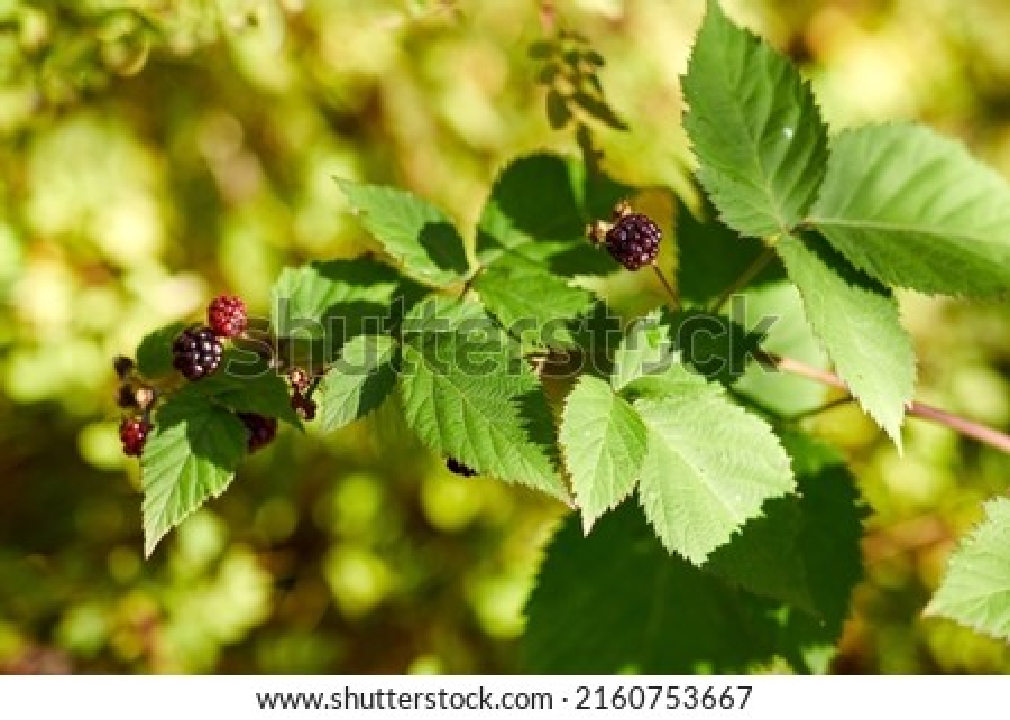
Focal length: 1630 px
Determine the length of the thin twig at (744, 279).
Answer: 2.0cm.
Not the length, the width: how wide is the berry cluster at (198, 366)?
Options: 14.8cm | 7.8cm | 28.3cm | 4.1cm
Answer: 4.1cm
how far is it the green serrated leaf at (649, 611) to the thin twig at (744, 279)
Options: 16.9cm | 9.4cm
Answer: 9.4cm
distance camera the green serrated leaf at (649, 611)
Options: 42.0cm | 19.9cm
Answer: 42.0cm
